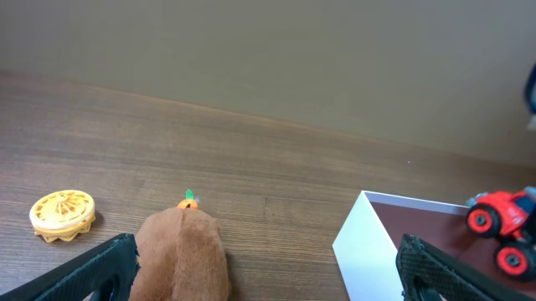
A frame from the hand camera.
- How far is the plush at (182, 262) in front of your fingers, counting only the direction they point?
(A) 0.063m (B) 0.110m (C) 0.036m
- A
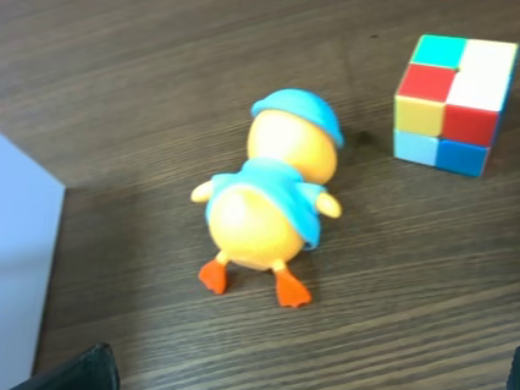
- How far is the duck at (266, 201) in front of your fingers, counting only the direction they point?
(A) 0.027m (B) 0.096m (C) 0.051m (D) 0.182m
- B
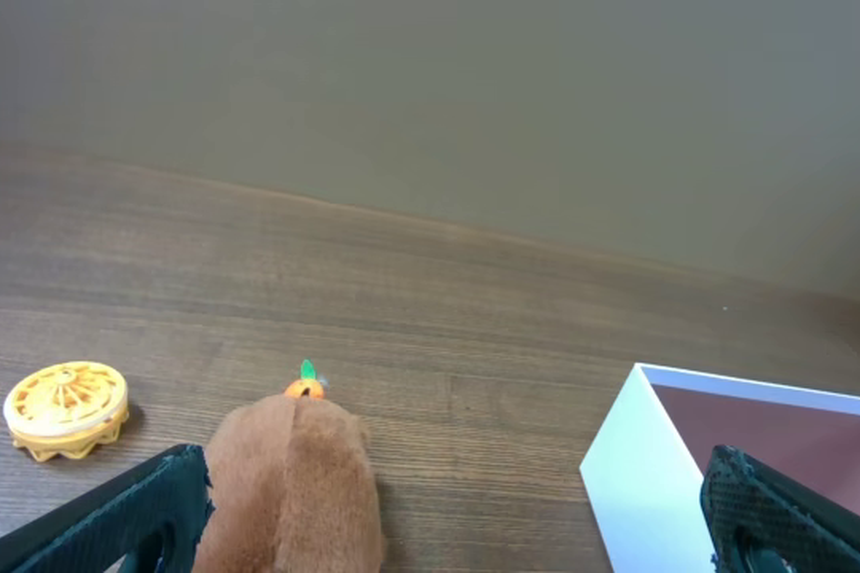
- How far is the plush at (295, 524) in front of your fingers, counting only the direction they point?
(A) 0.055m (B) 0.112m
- A
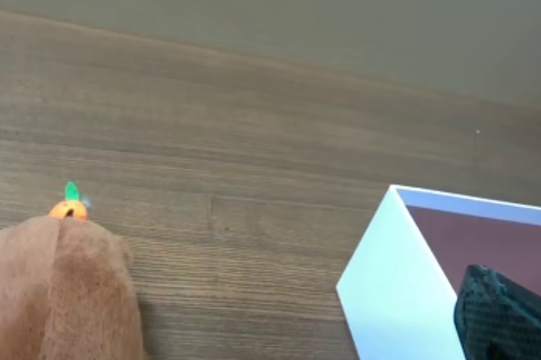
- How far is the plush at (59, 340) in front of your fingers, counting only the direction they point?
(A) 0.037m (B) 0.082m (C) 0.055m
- C
